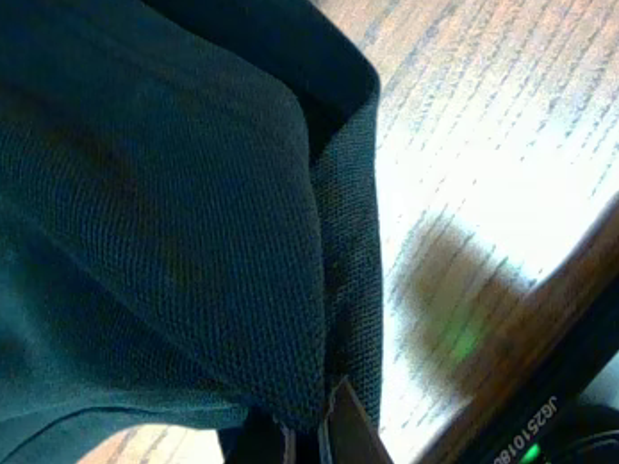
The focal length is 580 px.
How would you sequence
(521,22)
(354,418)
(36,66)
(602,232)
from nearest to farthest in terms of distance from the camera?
1. (354,418)
2. (36,66)
3. (521,22)
4. (602,232)

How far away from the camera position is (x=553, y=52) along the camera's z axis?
0.190 metres

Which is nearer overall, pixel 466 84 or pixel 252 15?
pixel 252 15

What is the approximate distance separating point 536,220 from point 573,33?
66 millimetres

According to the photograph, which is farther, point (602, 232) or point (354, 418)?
point (602, 232)

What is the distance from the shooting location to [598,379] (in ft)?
0.680

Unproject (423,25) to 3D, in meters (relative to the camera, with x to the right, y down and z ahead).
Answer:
(0.037, -0.066, 0.184)

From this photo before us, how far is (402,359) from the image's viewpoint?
0.230 m

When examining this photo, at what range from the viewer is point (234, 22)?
0.167 m

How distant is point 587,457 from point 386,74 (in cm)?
14.9

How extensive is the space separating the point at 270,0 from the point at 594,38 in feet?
0.355

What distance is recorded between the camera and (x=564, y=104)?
0.196m

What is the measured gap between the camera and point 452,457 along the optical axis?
0.818 ft

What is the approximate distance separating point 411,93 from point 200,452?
16.3 cm

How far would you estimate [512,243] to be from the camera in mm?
215

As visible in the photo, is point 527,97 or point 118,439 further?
point 118,439

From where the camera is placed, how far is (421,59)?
18.8cm

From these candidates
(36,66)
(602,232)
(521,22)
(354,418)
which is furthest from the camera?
(602,232)

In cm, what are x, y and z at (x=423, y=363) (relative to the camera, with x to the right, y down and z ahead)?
(4.5, 5.2, 23.1)

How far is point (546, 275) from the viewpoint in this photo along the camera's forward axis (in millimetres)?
220

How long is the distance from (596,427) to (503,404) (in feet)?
0.132

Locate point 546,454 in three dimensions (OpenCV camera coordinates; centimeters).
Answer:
(8.7, 8.1, 21.5)

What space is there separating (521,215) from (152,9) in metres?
0.143
